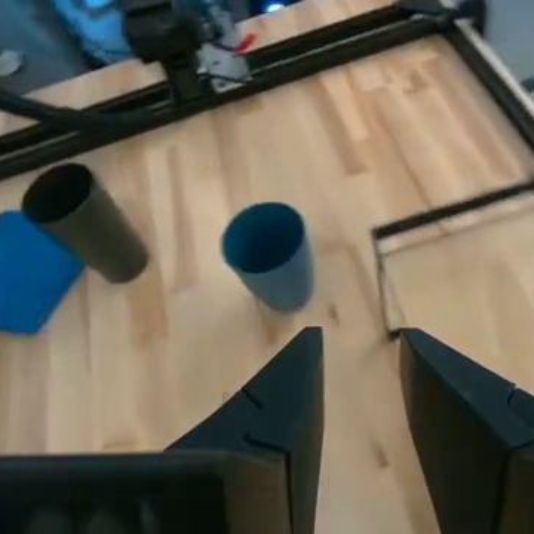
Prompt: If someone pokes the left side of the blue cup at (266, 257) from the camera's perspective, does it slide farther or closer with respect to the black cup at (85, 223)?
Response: Farther

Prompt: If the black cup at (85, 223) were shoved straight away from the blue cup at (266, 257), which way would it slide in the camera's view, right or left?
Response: Left

